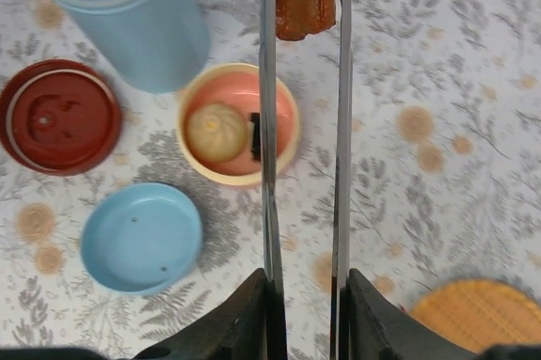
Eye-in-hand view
Prompt: With 12 o'clock as straight ahead, which is closer to the direction of the round red screw lid for a viewer at the camera looking where it looks: 9 o'clock or 3 o'clock?
Response: 9 o'clock

Prompt: If the hand sits mid-frame, which side of it, left or right, has less room to spare because of the round red screw lid?
Response: Left

